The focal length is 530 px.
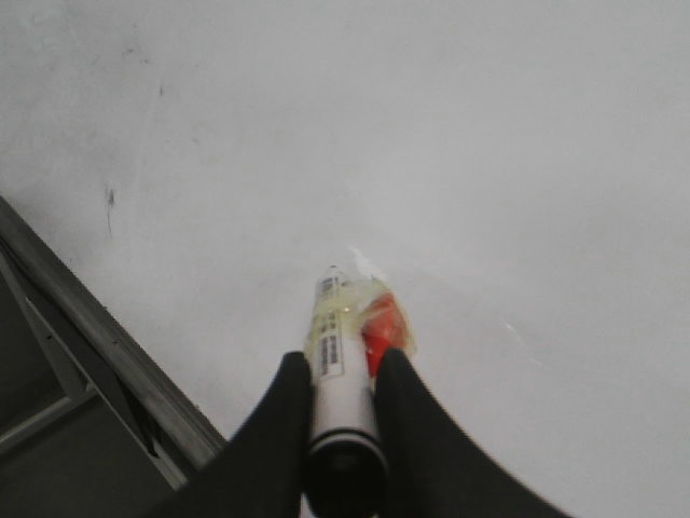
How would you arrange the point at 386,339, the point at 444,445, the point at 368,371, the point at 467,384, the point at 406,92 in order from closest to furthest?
the point at 444,445
the point at 368,371
the point at 386,339
the point at 467,384
the point at 406,92

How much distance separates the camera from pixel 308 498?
0.09 metres

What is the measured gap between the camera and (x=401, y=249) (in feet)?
0.74

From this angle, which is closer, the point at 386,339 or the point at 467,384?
the point at 386,339

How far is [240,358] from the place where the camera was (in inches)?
10.26

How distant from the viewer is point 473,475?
0.229 feet

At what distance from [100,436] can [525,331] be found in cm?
122.5

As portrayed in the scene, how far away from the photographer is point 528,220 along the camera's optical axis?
0.658ft

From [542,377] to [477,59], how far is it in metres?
0.13

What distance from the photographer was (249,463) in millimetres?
72

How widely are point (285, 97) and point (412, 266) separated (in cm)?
11.8

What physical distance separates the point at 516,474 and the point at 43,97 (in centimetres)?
40.9

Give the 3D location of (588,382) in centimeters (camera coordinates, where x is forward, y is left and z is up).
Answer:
(18.0, -8.1, -4.6)

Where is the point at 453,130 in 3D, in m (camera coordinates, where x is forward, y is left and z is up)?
(0.223, -0.044, 0.050)

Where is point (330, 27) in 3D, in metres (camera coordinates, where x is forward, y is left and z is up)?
(0.269, 0.010, 0.112)

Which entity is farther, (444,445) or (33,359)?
(33,359)

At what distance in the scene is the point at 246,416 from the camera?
0.25 m

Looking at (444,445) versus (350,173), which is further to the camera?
(350,173)

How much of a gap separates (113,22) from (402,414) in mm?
381

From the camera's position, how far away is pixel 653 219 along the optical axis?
0.588 feet

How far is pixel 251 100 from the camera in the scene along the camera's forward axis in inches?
11.33

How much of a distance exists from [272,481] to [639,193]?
16.6cm

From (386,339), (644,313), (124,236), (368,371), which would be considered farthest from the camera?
(124,236)
